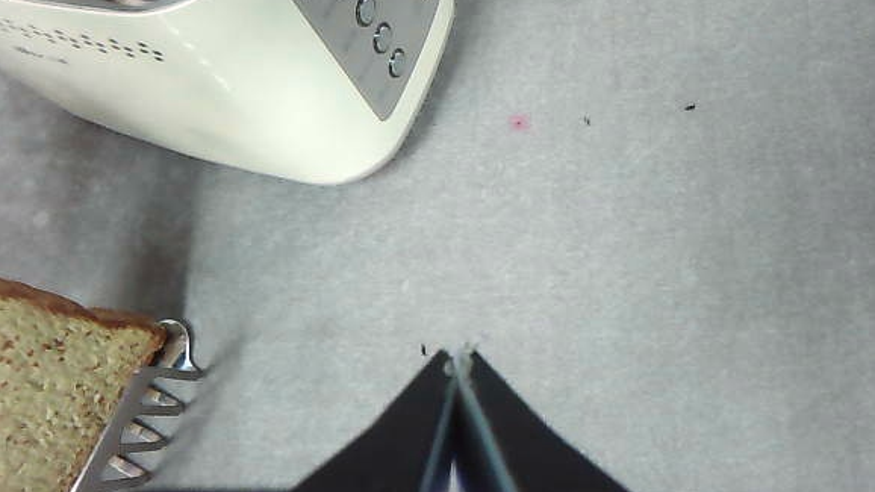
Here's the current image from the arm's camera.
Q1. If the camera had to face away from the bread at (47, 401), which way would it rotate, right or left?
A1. right

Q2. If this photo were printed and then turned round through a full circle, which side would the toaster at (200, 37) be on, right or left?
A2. left

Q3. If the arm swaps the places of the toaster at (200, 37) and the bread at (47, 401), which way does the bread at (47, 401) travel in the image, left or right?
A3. right

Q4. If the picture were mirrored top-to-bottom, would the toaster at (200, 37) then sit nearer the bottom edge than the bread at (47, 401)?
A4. yes

